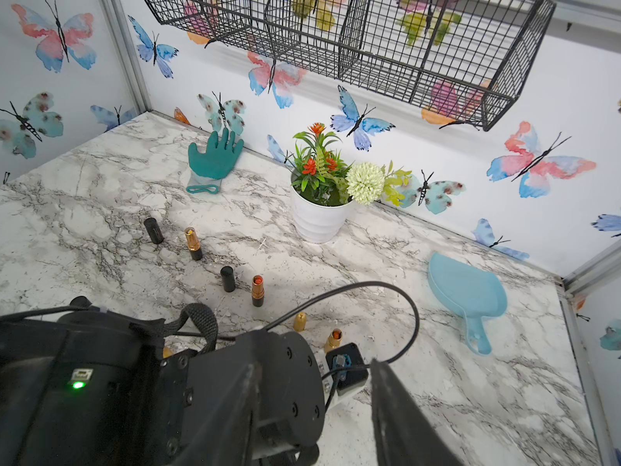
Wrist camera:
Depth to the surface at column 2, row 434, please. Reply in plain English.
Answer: Its depth is about 10 cm.
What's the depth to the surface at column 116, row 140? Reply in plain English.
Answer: Close to 64 cm.
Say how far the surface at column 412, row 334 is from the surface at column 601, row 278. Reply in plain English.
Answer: Just about 43 cm.
